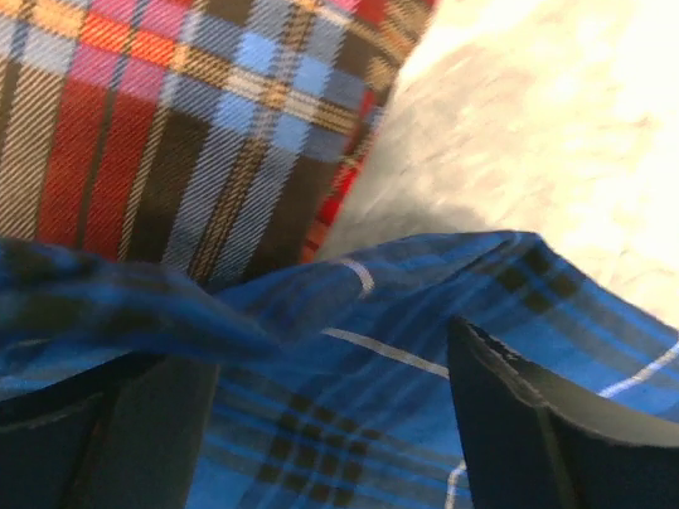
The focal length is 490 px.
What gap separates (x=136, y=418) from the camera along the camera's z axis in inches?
3.71

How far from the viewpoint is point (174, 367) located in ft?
0.373

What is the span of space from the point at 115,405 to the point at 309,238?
6.2 centimetres

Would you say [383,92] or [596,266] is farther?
[596,266]

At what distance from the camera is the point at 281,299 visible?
0.124 metres

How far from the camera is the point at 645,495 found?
0.050m

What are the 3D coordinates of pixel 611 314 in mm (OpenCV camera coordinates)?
(96, 21, 170)

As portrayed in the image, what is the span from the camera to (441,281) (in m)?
0.151

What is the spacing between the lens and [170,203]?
11.1 cm

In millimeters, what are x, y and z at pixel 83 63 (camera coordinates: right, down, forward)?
(-50, -37, 98)

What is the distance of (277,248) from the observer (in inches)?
4.86

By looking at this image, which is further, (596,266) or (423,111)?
(596,266)

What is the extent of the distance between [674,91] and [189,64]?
182mm

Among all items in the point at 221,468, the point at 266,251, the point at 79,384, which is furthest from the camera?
the point at 221,468

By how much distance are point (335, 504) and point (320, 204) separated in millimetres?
116

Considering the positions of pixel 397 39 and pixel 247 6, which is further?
pixel 397 39

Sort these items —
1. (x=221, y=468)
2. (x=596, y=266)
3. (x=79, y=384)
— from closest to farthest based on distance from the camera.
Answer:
(x=79, y=384), (x=221, y=468), (x=596, y=266)

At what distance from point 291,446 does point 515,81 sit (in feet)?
0.475

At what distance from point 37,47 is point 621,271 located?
210 millimetres

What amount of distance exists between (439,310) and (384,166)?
0.161ft

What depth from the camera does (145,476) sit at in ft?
0.323

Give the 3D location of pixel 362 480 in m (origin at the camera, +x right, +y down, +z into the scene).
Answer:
(0.008, 0.083, 0.178)

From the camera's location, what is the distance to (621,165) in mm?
187
